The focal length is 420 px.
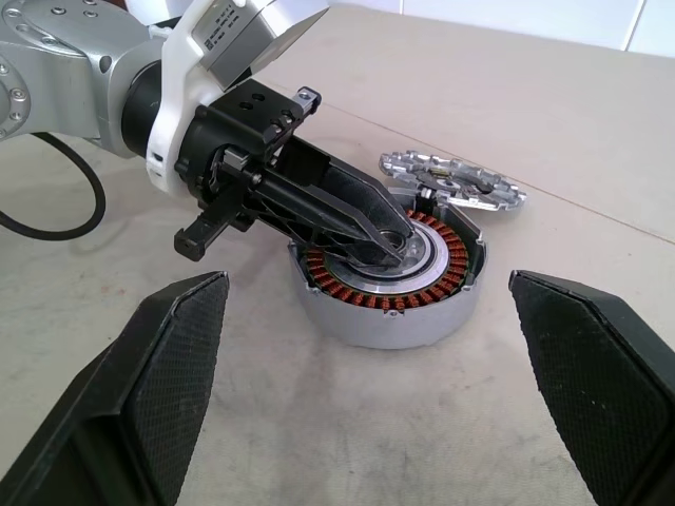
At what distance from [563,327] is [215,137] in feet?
0.453

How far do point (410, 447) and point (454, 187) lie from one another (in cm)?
15.8

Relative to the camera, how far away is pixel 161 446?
0.213ft

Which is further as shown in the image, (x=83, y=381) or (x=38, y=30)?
(x=38, y=30)

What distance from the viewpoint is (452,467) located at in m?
0.144

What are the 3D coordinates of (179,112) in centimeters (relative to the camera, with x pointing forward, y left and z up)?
(15.9, 5.9, 5.5)

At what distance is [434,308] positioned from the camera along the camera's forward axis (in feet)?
0.561

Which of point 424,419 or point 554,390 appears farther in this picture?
point 424,419

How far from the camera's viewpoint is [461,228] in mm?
205

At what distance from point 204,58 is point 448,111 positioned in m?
0.282

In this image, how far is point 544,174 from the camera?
0.283m

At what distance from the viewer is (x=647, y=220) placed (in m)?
0.238

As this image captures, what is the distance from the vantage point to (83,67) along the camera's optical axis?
6.72 inches

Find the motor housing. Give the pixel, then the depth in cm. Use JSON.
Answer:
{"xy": [386, 277], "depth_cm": 18.3}

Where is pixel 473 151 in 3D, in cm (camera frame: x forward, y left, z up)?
(31.7, -10.6, 7.8)

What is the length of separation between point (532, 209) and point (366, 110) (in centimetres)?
19.8

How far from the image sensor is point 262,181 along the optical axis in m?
0.174

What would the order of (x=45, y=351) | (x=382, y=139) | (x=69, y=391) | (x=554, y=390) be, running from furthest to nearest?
(x=382, y=139) > (x=45, y=351) > (x=554, y=390) > (x=69, y=391)
